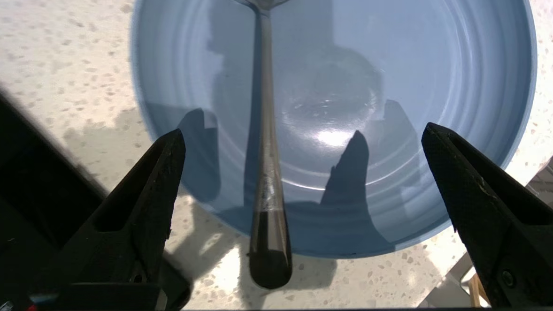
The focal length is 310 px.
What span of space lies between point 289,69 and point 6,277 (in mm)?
182

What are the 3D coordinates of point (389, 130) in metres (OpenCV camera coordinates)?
(0.063, -0.014, 0.169)

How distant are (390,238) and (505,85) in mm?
101

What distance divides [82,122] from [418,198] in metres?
0.186

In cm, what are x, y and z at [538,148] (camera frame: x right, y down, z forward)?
(15.5, -0.4, 17.9)

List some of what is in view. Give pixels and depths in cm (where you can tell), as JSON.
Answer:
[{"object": "spoon", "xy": [265, 170]}, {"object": "blue plate", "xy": [443, 76], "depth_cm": 17.0}]

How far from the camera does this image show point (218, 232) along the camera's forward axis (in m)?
0.167

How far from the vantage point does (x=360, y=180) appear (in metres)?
0.167

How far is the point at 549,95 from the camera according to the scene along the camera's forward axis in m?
0.177

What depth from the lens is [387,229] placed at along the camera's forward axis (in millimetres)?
157

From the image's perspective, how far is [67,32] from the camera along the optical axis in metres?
0.164

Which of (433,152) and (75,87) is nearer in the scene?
(433,152)

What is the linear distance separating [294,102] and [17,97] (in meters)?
0.149

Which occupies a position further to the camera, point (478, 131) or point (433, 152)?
point (478, 131)

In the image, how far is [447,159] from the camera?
84 millimetres

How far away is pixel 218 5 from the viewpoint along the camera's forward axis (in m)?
0.161

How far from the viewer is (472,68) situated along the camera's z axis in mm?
167
